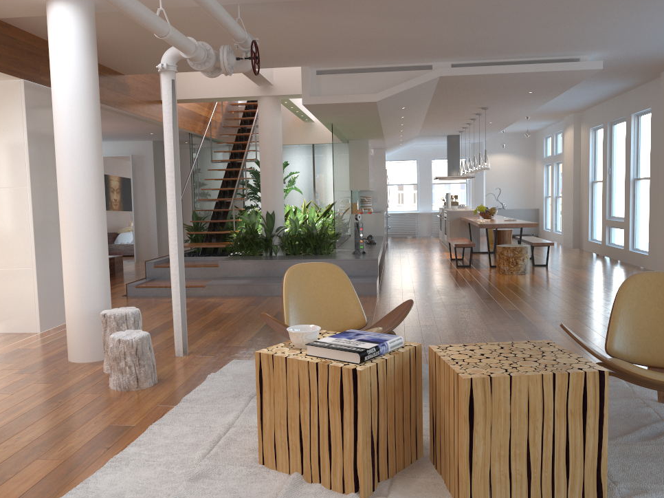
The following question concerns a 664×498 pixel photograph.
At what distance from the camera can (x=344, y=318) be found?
395 centimetres

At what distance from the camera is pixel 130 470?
2.67m

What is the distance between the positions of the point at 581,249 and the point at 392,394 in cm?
1075

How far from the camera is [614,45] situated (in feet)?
21.3

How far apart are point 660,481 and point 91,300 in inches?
147

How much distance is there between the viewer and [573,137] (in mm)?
12151

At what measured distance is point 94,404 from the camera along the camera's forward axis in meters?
3.57

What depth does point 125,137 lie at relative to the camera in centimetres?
1127

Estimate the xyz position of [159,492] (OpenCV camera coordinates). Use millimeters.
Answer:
(-694, 980, 2460)

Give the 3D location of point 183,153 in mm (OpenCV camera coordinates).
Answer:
(-3214, -2071, 13167)

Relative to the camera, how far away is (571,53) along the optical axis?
682 cm

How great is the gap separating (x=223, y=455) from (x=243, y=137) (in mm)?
8826

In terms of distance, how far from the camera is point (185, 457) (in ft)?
9.15

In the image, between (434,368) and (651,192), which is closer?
(434,368)

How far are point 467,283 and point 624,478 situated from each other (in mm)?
5576

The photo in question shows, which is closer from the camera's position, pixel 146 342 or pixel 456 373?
pixel 456 373

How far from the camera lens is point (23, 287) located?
219 inches

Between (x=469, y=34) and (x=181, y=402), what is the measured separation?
14.4ft

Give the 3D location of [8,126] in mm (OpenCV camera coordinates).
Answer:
(-2885, -1094, 5440)

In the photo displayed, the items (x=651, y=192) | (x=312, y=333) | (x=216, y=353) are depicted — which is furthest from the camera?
(x=651, y=192)

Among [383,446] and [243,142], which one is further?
[243,142]

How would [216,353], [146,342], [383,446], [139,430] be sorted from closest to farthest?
[383,446]
[139,430]
[146,342]
[216,353]

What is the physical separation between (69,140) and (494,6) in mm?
3510
